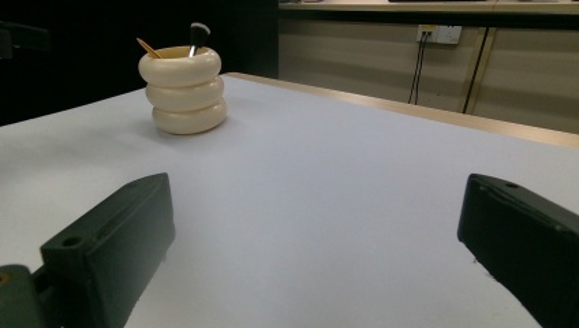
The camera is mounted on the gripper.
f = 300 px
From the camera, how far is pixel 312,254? 0.218m.
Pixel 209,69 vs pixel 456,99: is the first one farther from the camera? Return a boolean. False
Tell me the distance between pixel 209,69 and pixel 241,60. 0.994m.
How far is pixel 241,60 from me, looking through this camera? 1.301m.
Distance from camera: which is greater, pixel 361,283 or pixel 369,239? Pixel 369,239.
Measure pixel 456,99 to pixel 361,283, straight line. 1.436m.
